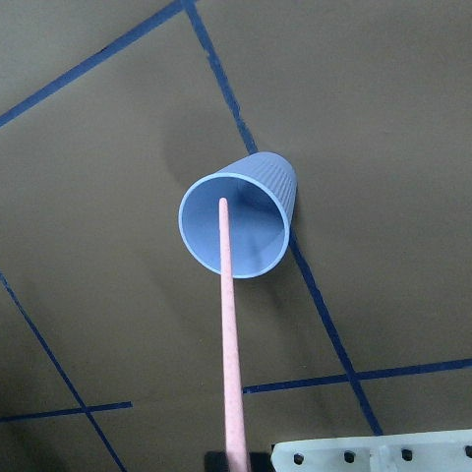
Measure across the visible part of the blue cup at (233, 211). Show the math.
Physical span ≈ 8.1 cm
Endpoints: (181, 204), (291, 220)
Apparent span = sqrt((291 - 181)^2 + (220 - 204)^2) = 111 px
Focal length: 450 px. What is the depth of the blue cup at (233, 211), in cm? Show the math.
Distance from the camera = focal length * physical span / apparent span = 450 * 8.1 / 111 = 32.8 cm
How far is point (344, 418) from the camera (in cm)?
49.2
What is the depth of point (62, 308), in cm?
59.1
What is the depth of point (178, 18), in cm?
38.2
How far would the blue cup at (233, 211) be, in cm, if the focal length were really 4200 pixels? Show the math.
Distance from the camera = focal length * physical span / apparent span = 4200 * 8.1 / 111 = 306.5 cm
